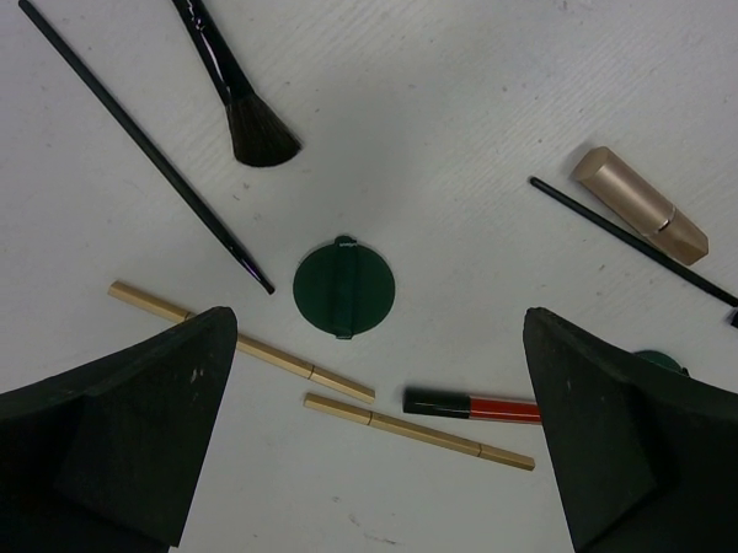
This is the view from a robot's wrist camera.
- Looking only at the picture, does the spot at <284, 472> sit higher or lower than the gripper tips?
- Lower
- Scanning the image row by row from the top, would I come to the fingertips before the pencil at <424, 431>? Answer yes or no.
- Yes
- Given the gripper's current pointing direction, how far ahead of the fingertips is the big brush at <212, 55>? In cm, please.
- 11.8 centimetres
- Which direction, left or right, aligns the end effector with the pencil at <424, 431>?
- Right
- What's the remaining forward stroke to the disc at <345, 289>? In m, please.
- 0.067 metres
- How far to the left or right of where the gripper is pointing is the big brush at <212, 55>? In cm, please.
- Left: 7.4 centimetres
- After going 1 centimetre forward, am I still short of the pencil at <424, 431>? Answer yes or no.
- Yes
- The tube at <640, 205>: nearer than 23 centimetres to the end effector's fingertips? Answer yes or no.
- Yes
